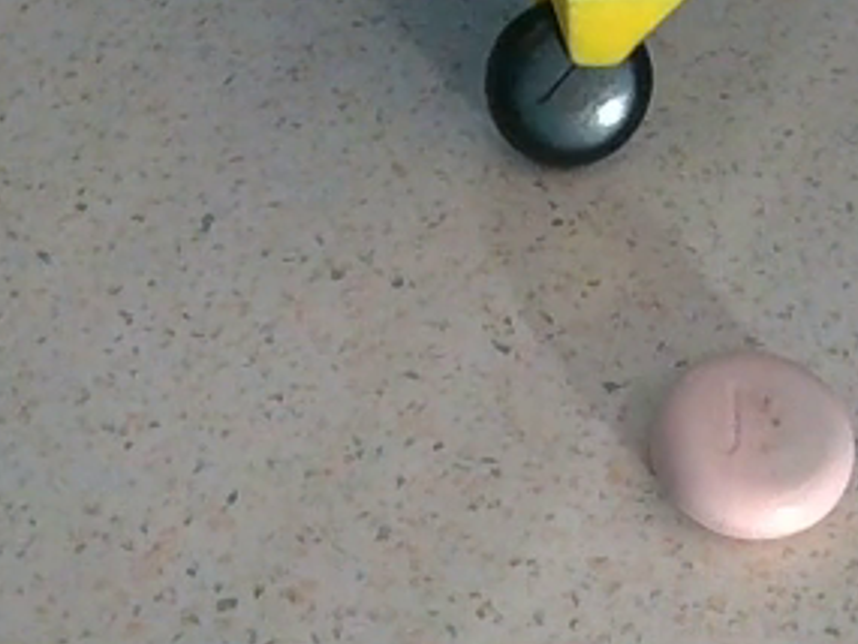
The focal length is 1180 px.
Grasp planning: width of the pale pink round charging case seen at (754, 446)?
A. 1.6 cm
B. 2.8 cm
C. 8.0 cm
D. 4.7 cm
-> D
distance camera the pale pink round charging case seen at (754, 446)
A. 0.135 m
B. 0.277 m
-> B
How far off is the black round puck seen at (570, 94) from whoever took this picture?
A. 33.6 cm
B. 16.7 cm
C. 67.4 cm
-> A
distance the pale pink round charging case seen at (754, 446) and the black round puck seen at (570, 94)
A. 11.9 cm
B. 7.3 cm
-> A
